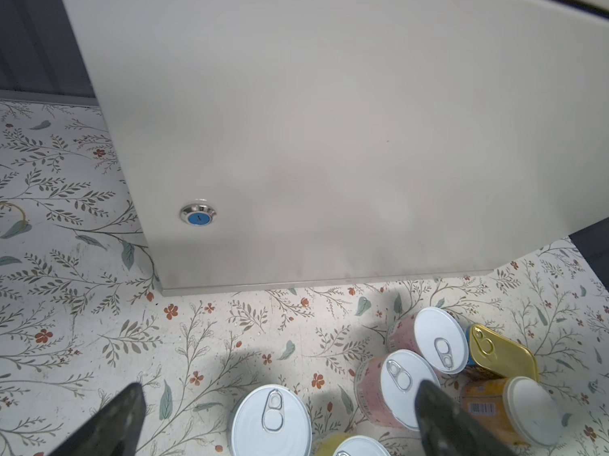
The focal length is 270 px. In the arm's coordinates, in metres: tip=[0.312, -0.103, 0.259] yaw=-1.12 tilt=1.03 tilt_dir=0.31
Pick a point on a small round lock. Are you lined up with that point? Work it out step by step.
Small round lock: at (198, 214)
Going straight down, the gripper lands at: (225, 413)
Error right in the image ≈ -0.042 m
Error up in the image ≈ 0.115 m
Image right, in the arm's axes = (cos(yaw), sin(yaw)) = (cos(-1.12), sin(-1.12)) = (0.436, -0.900)
Image up, in the arm's axes = (-sin(yaw), cos(yaw)) = (0.900, 0.436)
Move = error right * image right + error up * image up = -0.042 * (0.436, -0.900) + 0.115 * (0.900, 0.436) = (0.085, 0.088) m
Goal = tip + move = (0.312, -0.103) + (0.085, 0.088) = (0.397, -0.015) m
Length of the move = sqrt(0.085^2 + 0.088^2) = 0.122 m
Lined up (within 0.02 m)? 0.122 >= 0.02, so no
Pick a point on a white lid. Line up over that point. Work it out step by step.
White lid: at (271, 425)
Going straight down, the gripper lands at: (225, 413)
Error right in the image ≈ 0.039 m
Error up in the image ≈ -0.010 m
Image right, in the arm's axes = (cos(yaw), sin(yaw)) = (cos(-1.12), sin(-1.12)) = (0.436, -0.900)
Image up, in the arm's axes = (-sin(yaw), cos(yaw)) = (0.900, 0.436)
Move = error right * image right + error up * image up = 0.039 * (0.436, -0.900) + (-0.010) * (0.900, 0.436) = (0.008, -0.039) m
Goal = tip + move = (0.312, -0.103) + (0.008, -0.039) = (0.320, -0.142) m
Length of the move = sqrt(0.008^2 + (-0.039)^2) = 0.040 m
Lined up to begin with (within 0.02 m)? 0.040 >= 0.02, so no
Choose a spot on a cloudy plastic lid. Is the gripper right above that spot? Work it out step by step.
Cloudy plastic lid: at (406, 369)
Going straight down, the gripper lands at: (225, 413)
Error right in the image ≈ 0.195 m
Error up in the image ≈ 0.038 m
Image right, in the arm's axes = (cos(yaw), sin(yaw)) = (cos(-1.12), sin(-1.12)) = (0.436, -0.900)
Image up, in the arm's axes = (-sin(yaw), cos(yaw)) = (0.900, 0.436)
Move = error right * image right + error up * image up = 0.195 * (0.436, -0.900) + 0.038 * (0.900, 0.436) = (0.119, -0.159) m
Goal = tip + move = (0.312, -0.103) + (0.119, -0.159) = (0.431, -0.262) m
Length of the move = sqrt(0.119^2 + (-0.159)^2) = 0.199 m
Lined up (within 0.02 m)? 0.199 >= 0.02, so no
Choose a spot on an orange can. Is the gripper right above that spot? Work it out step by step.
Orange can: at (509, 405)
Going straight down, the gripper lands at: (225, 413)
Error right in the image ≈ 0.311 m
Error up in the image ≈ 0.005 m
Image right, in the arm's axes = (cos(yaw), sin(yaw)) = (cos(-1.12), sin(-1.12)) = (0.436, -0.900)
Image up, in the arm's axes = (-sin(yaw), cos(yaw)) = (0.900, 0.436)
Move = error right * image right + error up * image up = 0.311 * (0.436, -0.900) + 0.005 * (0.900, 0.436) = (0.140, -0.278) m
Goal = tip + move = (0.312, -0.103) + (0.140, -0.278) = (0.452, -0.381) m
Length of the move = sqrt(0.140^2 + (-0.278)^2) = 0.311 m
Lined up (within 0.02 m)? 0.311 >= 0.02, so no
